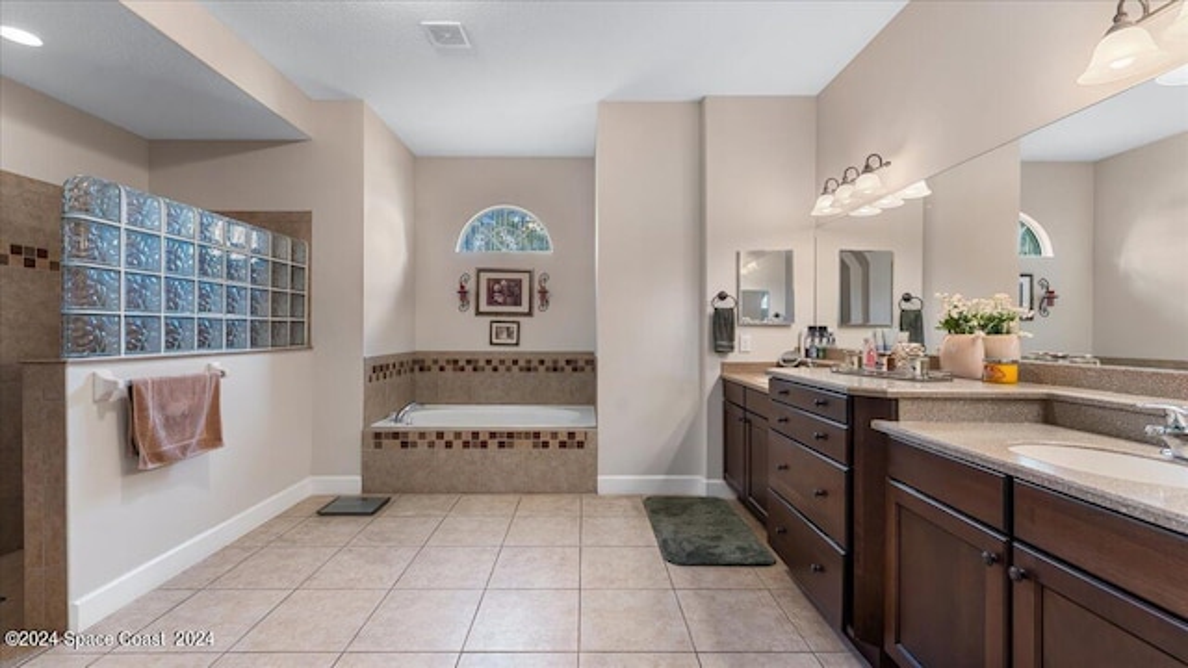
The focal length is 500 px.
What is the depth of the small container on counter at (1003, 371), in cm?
184.8
